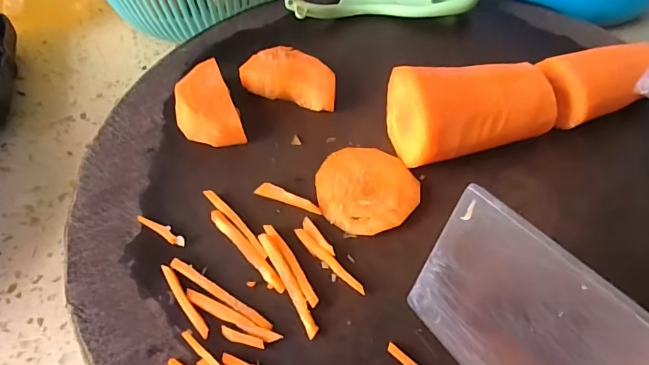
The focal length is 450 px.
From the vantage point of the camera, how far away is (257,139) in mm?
245

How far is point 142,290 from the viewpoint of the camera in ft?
0.64

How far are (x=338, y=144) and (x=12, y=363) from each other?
0.19 meters

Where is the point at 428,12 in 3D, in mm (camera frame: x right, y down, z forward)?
(70, -115, 304)

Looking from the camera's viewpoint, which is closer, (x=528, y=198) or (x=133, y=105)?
(x=528, y=198)

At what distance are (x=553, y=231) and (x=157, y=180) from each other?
0.630 feet

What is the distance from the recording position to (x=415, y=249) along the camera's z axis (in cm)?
20.3

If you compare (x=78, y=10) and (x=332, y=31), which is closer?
(x=332, y=31)

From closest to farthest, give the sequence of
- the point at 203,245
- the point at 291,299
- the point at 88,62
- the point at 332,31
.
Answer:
the point at 291,299 → the point at 203,245 → the point at 332,31 → the point at 88,62

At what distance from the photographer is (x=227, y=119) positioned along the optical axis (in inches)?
9.25

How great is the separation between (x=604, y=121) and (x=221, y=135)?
0.21 metres

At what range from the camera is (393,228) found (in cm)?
20.6

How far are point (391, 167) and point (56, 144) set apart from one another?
227 mm

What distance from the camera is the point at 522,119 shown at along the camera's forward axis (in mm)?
216

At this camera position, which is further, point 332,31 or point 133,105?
point 332,31

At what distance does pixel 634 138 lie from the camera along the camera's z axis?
0.24m

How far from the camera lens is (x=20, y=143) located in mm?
308

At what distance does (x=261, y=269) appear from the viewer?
0.639 ft

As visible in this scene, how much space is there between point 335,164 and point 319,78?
0.06 metres

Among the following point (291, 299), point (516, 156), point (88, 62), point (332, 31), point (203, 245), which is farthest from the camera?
point (88, 62)

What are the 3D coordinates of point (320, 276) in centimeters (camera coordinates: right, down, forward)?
(-0.2, 4.0, 19.4)

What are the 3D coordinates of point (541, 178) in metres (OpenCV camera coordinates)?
(0.109, -0.002, 0.226)

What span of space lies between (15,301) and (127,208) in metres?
0.08
